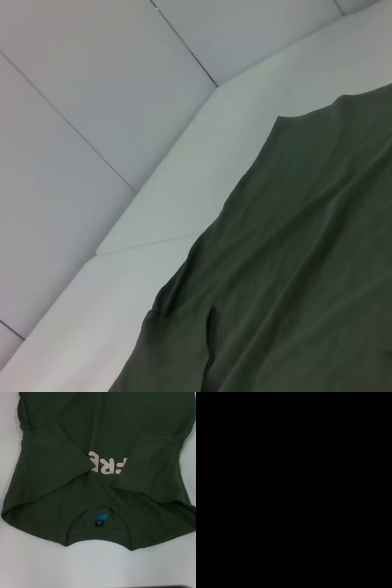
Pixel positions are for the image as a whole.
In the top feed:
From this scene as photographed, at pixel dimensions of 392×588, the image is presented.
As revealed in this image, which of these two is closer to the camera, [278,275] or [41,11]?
[278,275]

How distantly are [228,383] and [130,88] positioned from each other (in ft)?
2.85

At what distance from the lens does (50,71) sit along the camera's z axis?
106.5cm

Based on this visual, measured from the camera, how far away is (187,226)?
800mm

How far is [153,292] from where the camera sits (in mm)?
710

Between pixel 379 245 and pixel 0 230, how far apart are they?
72.9 cm

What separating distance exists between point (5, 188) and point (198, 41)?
603 millimetres

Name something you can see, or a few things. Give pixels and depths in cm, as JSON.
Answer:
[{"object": "tiled floor", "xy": [55, 122], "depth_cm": 106.0}]

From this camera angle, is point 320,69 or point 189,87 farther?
point 189,87

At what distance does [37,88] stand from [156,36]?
356 millimetres

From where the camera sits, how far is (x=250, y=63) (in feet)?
4.09

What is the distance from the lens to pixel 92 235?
106.7 cm

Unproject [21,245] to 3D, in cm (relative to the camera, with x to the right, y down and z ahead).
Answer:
(-33.4, 9.6, 97.3)

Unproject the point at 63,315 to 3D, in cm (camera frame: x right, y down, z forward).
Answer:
(-23.1, 20.8, 88.7)

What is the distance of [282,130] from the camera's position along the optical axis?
806 millimetres

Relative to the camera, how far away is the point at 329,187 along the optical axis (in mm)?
582

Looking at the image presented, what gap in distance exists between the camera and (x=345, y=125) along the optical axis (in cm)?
67.5

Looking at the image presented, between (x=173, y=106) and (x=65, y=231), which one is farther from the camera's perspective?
(x=173, y=106)
